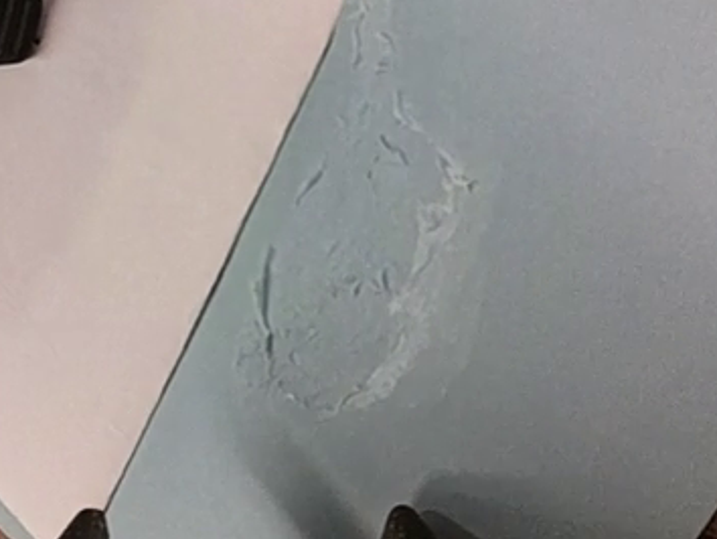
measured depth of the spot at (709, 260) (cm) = 8.2
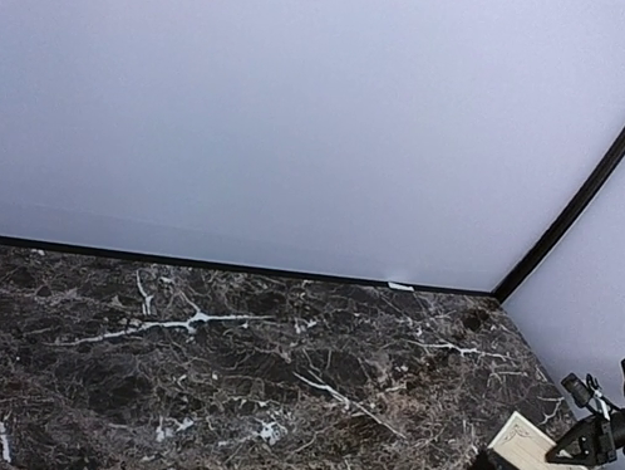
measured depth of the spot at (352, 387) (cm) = 52.9
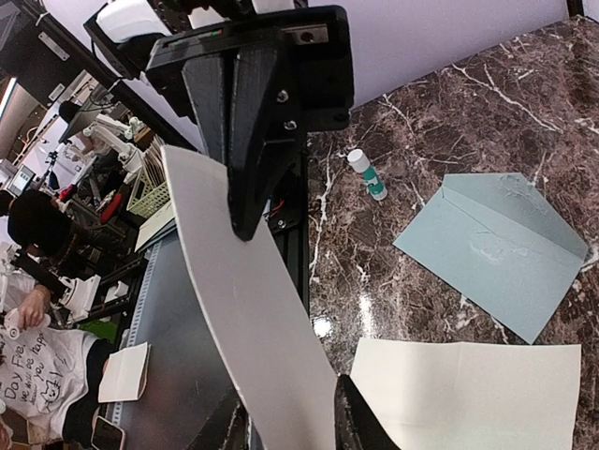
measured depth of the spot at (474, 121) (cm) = 42.9
